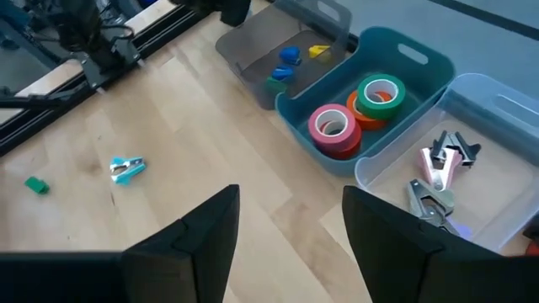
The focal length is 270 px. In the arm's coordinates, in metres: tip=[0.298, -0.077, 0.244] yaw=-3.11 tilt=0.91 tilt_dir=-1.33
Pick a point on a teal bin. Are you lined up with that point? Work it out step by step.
Teal bin: pixel (421, 77)
Spot straight below the gripper: (334, 271)
Error right in the image ≈ 0.150 m
Error up in the image ≈ 0.240 m
Image right, in the arm's axes = (cos(yaw), sin(yaw)) = (cos(-3.11), sin(-3.11)) = (-1.000, -0.032)
Image up, in the arm's axes = (-sin(yaw), cos(yaw)) = (0.032, -1.000)
Move = error right * image right + error up * image up = 0.150 * (-1.000, -0.032) + 0.240 * (0.032, -1.000) = (-0.142, -0.245) m
Goal = tip + move = (0.298, -0.077) + (-0.142, -0.245) = (0.156, -0.322) m
Distance to move = sqrt((-0.142)^2 + (-0.245)^2) = 0.283 m
Lined up (within 0.02 m)? 0.283 >= 0.02, so no
